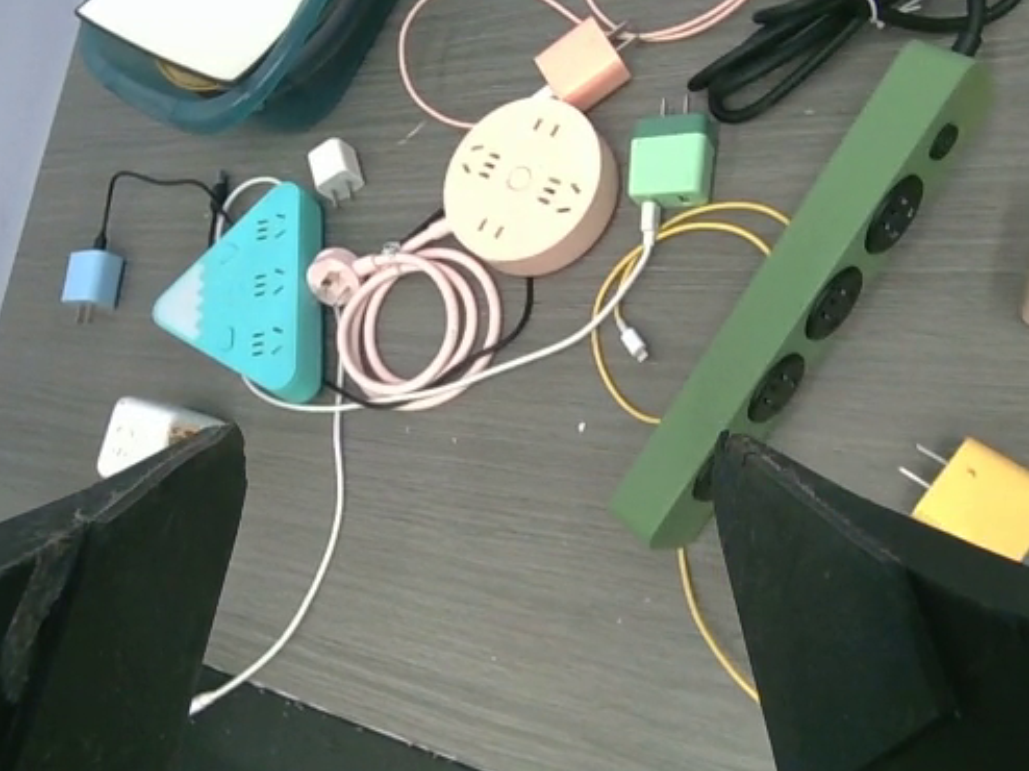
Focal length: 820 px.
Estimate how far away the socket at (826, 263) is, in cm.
34.3
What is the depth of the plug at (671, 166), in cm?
43.3
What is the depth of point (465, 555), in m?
0.466
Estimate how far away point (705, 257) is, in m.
0.439
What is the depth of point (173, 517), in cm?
12.1
